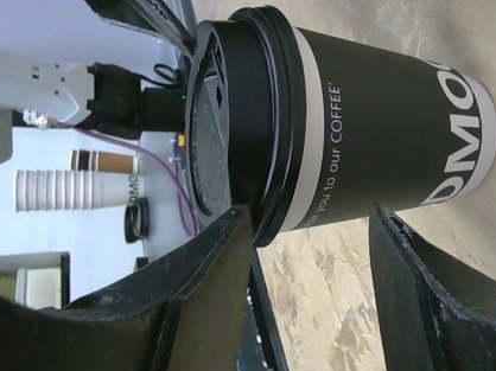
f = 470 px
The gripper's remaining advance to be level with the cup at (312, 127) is 1.8 cm.
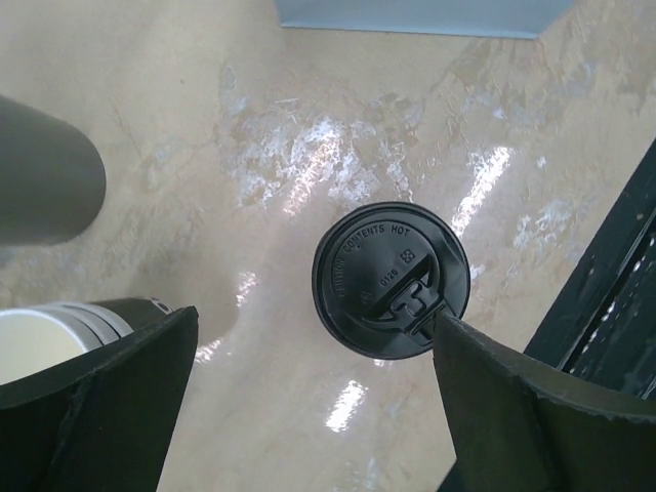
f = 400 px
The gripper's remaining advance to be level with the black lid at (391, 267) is 5.5 cm.
